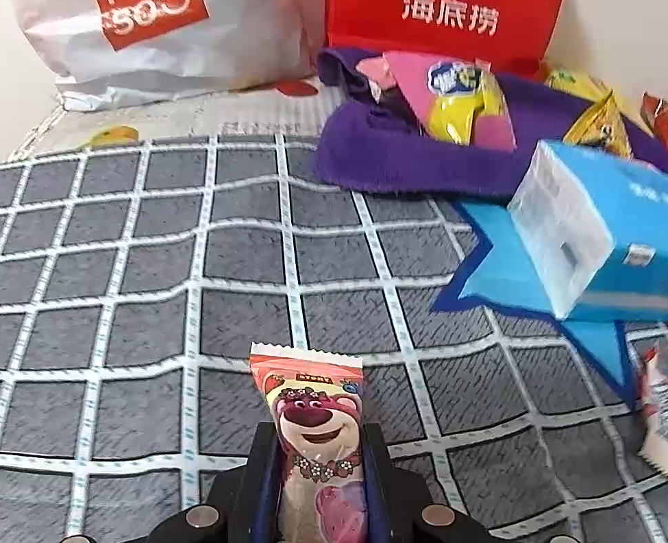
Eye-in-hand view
Need to know the nearer one: point x=43, y=155 or point x=407, y=26. point x=43, y=155
Estimate how far from the lens point x=390, y=333 is. In centimeters, please. 17.2 centimetres
I'd like the distance from the camera to point x=400, y=346. In centimeters, please. 16.8 centimetres
between point x=92, y=284 and point x=543, y=408 which is further from camera point x=92, y=284
What depth would a depth sensor at the camera report for point x=29, y=330? In centimeters, please. 15.4 centimetres
